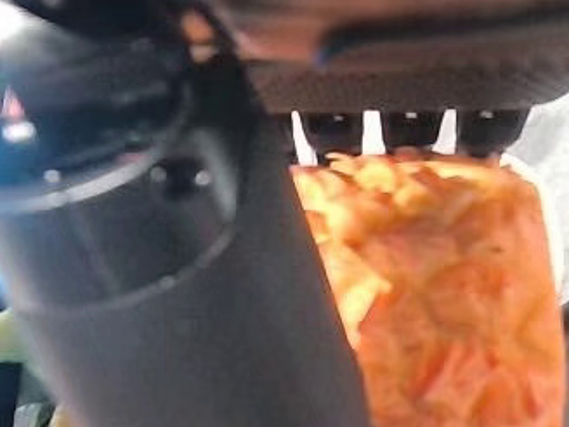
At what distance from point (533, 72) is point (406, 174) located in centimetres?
5.2

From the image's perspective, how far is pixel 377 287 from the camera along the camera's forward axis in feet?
0.323

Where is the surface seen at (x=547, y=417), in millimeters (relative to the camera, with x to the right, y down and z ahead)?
(55, 43, 102)

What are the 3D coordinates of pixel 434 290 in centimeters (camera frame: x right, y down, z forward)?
(2.9, 1.5, 9.8)

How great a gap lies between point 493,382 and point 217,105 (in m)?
0.078

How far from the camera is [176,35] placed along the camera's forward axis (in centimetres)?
5.3

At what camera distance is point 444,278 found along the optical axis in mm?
100

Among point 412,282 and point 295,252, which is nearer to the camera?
point 295,252

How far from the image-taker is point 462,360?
0.311ft

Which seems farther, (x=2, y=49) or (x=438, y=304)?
(x=438, y=304)

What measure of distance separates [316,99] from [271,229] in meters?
0.033

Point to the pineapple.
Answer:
(453, 316)

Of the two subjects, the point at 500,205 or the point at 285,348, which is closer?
the point at 285,348

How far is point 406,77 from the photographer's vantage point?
0.247 feet

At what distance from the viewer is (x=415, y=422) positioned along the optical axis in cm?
9.2

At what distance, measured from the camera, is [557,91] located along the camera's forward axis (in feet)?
0.260

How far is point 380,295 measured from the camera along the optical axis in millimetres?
97

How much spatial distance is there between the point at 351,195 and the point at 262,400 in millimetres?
66
